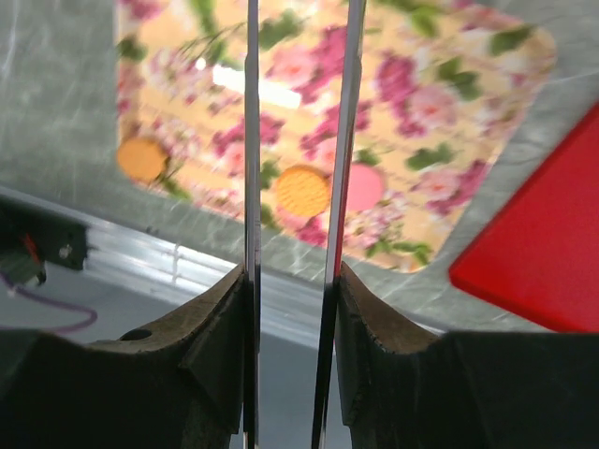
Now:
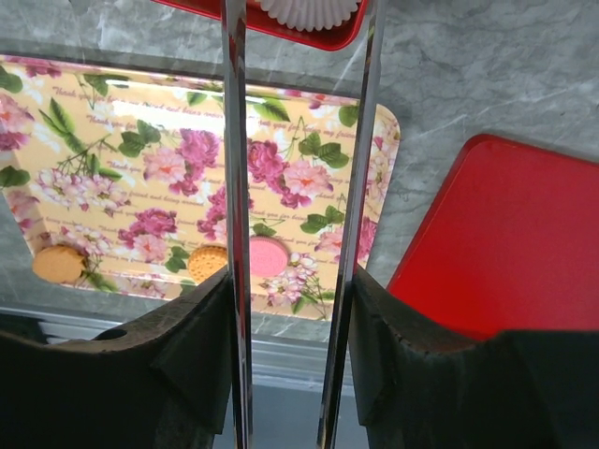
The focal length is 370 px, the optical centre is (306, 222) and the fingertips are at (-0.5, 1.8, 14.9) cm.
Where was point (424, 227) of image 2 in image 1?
[527, 187]
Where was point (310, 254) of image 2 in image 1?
[404, 194]
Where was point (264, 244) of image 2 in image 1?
[363, 174]
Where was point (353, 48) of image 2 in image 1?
out of view
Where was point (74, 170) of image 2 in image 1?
[196, 54]
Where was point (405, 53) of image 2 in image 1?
out of view
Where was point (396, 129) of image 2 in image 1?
[547, 63]
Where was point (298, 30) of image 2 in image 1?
out of view
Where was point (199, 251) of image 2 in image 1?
[292, 170]
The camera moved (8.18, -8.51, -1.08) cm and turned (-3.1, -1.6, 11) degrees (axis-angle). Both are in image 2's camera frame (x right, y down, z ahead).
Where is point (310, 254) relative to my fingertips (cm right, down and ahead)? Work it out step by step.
Match in image 1: (404, 194)
Lens distortion: small
Corrected for the turn = (404, 194) rotated by (3.1, 1.6, -11) degrees = (407, 154)
Parallax in y = 154 - 254 = -100 px
Pixels from centre = 154 - 222 = -68 px
Depth = (focal length * move down - pixels from centre * move ahead) / parallax = (370 * (-8.51) - (-68) * (-1.08)) / (-100) = (-3148.7 - 73.44) / (-100) = -3222.14 / (-100) = 32.2 cm
Right of the camera = (x - centre x) * depth / focal length = (310 - 306) * 32.2 / 370 = 0.3 cm
Down from the camera = (y - centre y) * depth / focal length = (254 - 222) * 32.2 / 370 = 2.8 cm
From the fingertips = (right, down, depth) - fingertips = (0.3, 2.8, 32.2) - (-0.5, 1.8, 14.9) = (0.8, 1.0, 17.3) cm
Between the fingers? no
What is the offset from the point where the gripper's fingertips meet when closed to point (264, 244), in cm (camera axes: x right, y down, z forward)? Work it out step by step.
Match in image 1: (363, 174)
Lens distortion: small
Corrected for the turn = (363, 174) rotated by (3.1, 1.6, -11) degrees = (362, 142)
Parallax in y = 142 - 244 = -102 px
Pixels from centre = 142 - 222 = -80 px
Depth = (focal length * move down - pixels from centre * move ahead) / parallax = (370 * (-8.51) - (-80) * (-1.08)) / (-102) = (-3148.7 - 86.4) / (-102) = -3235.1 / (-102) = 31.7 cm
Right of the camera = (x - centre x) * depth / focal length = (264 - 306) * 31.7 / 370 = -3.6 cm
Down from the camera = (y - centre y) * depth / focal length = (244 - 222) * 31.7 / 370 = 1.9 cm
From the fingertips = (right, down, depth) - fingertips = (-3.6, 1.9, 31.7) - (-0.5, 1.8, 14.9) = (-3.1, 0.1, 16.8) cm
Between the fingers? no
